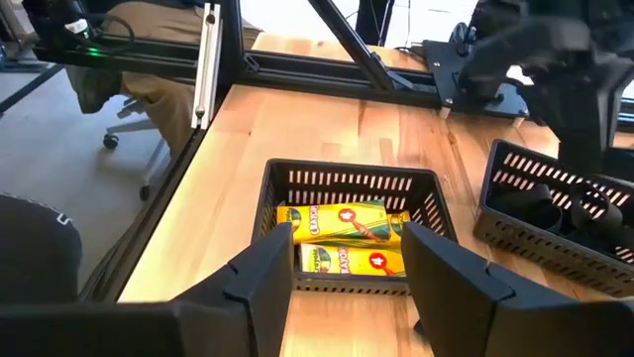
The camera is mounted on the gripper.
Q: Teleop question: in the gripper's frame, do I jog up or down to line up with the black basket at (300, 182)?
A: Down.
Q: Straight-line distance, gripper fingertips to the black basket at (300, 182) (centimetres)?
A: 19.3 cm.
